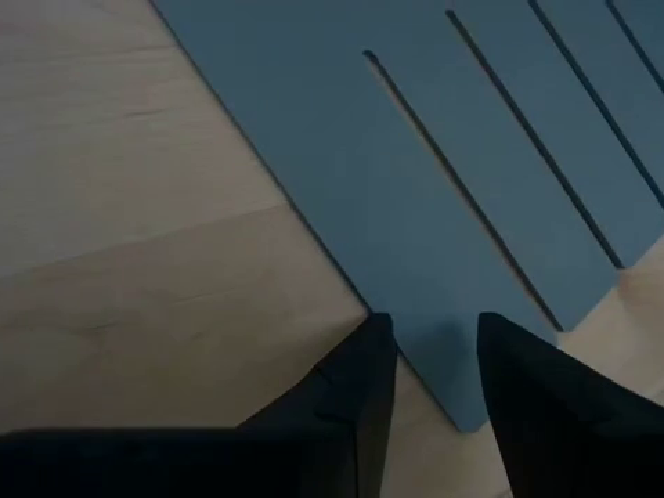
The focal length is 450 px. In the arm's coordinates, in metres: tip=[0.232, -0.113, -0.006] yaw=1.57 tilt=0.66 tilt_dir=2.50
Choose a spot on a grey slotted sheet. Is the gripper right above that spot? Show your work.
Grey slotted sheet: pixel (502, 180)
Spot straight below the gripper: (425, 330)
Offset right in the image ≈ 0.025 m
Offset up in the image ≈ 0.043 m
Image right, in the arm's axes = (cos(yaw), sin(yaw)) = (cos(1.57), sin(1.57)) = (0.001, 1.000)
Image up, in the arm's axes = (-sin(yaw), cos(yaw)) = (-1.000, 0.001)
Move = offset right · image right + offset up · image up = 0.025 · (0.001, 1.000) + 0.043 · (-1.000, 0.001) = (-0.043, 0.025) m
New position = tip + move = (0.232, -0.113) + (-0.043, 0.025) = (0.189, -0.088) m
Length of the move = √((-0.043)² + 0.025²) = 0.050 m
Lined up (within 0.02 m)? 0.050 ≥ 0.02, so no
